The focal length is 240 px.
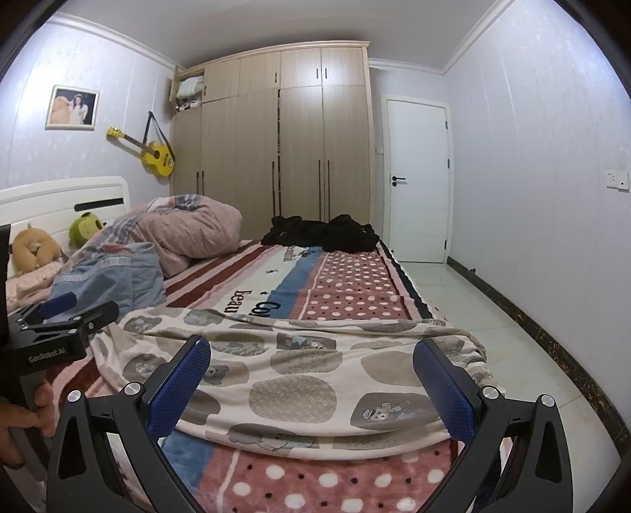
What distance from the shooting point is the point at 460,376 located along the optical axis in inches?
2.95

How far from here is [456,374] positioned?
0.08 meters

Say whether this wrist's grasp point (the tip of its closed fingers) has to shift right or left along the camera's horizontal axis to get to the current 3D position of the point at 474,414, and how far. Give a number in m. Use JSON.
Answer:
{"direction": "right", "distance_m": 0.054}

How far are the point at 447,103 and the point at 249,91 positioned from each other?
229.1cm

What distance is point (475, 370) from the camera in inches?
11.49

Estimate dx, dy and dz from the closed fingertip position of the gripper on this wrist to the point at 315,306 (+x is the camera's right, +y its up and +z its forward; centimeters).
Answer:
(1.1, -5.8, 47.2)

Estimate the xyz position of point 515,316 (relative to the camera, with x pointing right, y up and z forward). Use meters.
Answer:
(1.515, -0.353, 1.289)

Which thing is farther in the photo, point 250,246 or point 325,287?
point 250,246

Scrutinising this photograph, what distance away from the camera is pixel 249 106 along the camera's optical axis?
6.321 feet

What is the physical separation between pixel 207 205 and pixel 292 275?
0.62 meters

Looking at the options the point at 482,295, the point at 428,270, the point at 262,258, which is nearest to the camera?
the point at 262,258

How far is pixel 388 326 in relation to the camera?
1.437 ft

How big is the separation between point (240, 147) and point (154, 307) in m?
1.97

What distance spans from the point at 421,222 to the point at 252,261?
2.29 meters

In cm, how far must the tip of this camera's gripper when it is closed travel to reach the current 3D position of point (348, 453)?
19.5

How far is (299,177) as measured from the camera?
82.98 inches

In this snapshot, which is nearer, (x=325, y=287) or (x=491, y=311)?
(x=325, y=287)

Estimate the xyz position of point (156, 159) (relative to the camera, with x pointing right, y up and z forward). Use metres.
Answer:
(-1.549, 1.100, 1.910)

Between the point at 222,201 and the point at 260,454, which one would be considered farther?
the point at 222,201

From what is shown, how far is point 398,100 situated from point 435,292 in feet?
7.20

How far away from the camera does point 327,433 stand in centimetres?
23.9

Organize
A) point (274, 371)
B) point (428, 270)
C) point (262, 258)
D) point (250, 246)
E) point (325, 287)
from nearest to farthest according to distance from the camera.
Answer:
1. point (274, 371)
2. point (325, 287)
3. point (262, 258)
4. point (250, 246)
5. point (428, 270)

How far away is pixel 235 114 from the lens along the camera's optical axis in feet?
6.45

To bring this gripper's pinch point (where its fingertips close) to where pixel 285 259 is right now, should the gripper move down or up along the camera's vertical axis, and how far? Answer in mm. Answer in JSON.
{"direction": "up", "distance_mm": 79}

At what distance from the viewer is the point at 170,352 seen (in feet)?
1.25

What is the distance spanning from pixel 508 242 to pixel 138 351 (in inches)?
86.75

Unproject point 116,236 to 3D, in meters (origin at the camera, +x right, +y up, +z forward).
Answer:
(-0.722, 0.120, 0.689)
